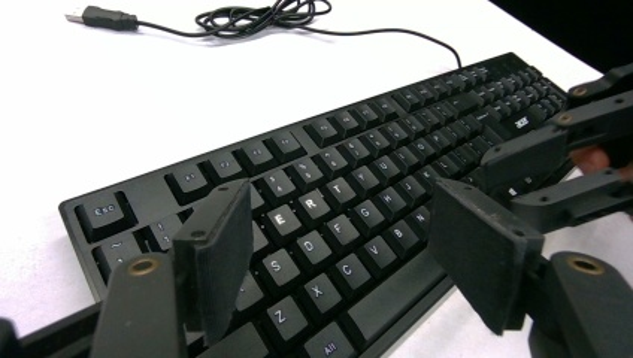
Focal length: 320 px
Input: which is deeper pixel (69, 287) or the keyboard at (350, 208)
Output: The keyboard at (350, 208).
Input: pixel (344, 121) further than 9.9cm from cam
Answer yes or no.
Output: Yes.
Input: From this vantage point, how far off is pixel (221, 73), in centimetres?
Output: 24.2cm.
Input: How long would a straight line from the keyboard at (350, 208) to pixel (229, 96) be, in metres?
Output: 0.121m.
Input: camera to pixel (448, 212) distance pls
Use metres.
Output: 0.091m.
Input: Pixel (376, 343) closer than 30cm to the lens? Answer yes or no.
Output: Yes.
